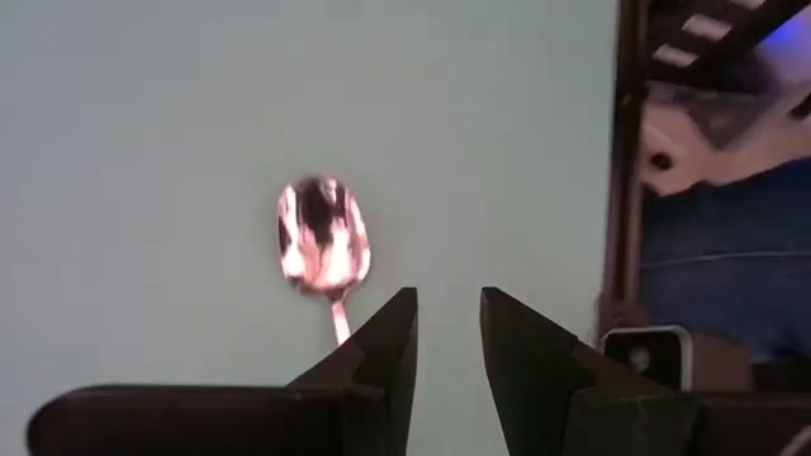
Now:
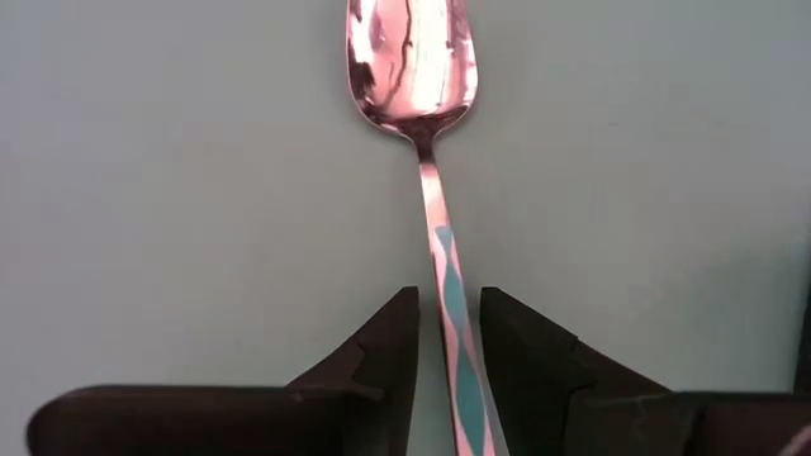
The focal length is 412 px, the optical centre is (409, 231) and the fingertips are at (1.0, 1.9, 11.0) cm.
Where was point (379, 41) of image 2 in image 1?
[302, 226]
